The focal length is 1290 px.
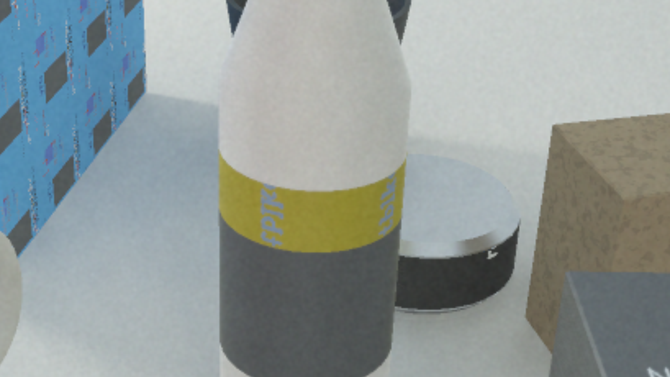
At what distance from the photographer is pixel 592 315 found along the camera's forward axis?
1.052 ft

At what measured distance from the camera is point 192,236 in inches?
22.95

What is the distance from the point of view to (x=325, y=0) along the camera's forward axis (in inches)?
14.65

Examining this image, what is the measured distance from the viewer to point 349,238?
40.0cm

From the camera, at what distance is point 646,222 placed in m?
0.451

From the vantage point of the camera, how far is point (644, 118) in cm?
49.9

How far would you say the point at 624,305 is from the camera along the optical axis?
12.80 inches
